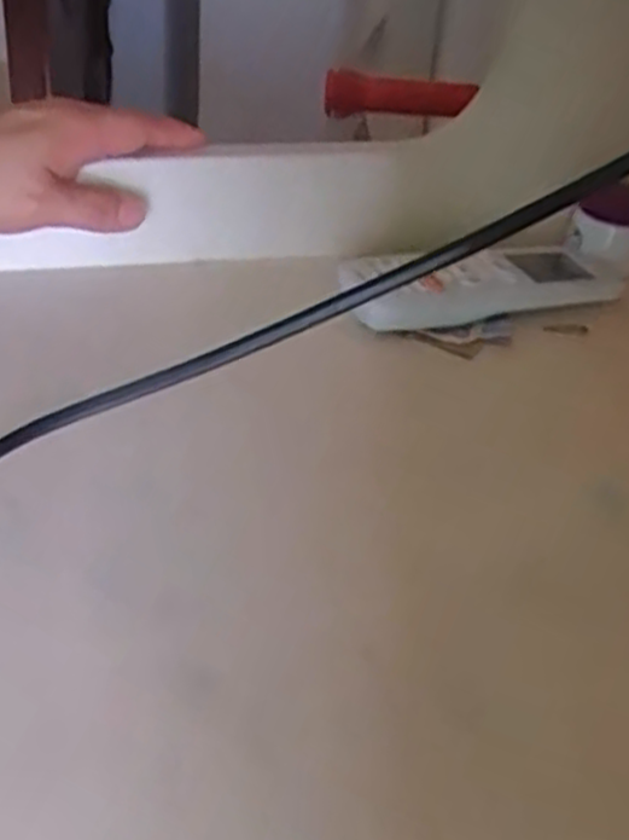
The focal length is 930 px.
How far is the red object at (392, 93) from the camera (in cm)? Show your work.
Edge pixels: (323, 92), (477, 92)
True span ≈ 11.5 cm
Apparent span = 477 − 323 = 154 px
Depth = focal length × true span / apparent span = 930 × 11.5 / 154 = 69.4 cm
